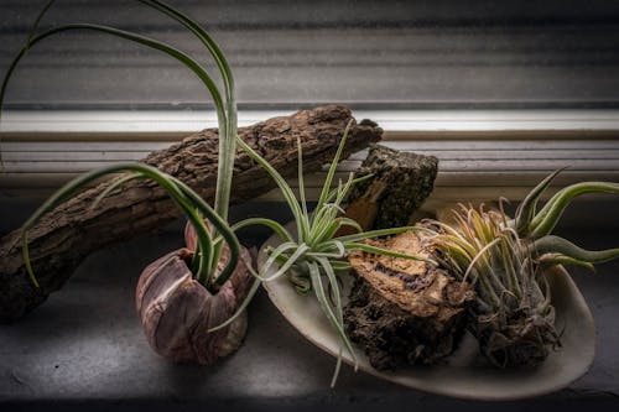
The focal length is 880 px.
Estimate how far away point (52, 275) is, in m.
0.445
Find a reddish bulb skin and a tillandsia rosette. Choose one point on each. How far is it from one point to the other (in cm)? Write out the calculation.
Reddish bulb skin: at (191, 308), depth ≈ 40.1 cm
Tillandsia rosette: at (320, 243), depth ≈ 43.8 cm
Difference in the image plane ≈ 6.5 cm
Depth difference = 43.8 − 40.1 = 3.7 cm
Straight-line distance = √(difference in the image plane² + depth difference²) = √(6.5² + 3.7²) = 7.5 cm
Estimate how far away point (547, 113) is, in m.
0.533
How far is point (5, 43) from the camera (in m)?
0.502
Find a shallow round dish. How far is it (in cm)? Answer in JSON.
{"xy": [467, 355], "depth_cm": 42.0}
